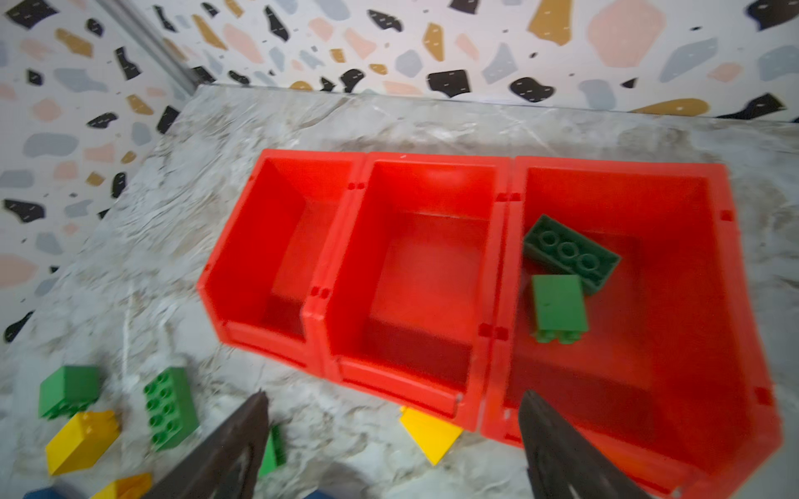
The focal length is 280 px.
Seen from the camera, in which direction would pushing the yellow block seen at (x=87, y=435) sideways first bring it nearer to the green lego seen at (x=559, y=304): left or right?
right

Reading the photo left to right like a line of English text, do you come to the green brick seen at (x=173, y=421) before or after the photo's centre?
before

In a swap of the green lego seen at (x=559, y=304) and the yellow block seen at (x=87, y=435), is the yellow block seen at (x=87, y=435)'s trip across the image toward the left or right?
right

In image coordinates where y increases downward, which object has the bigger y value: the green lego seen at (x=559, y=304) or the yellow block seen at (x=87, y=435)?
the yellow block

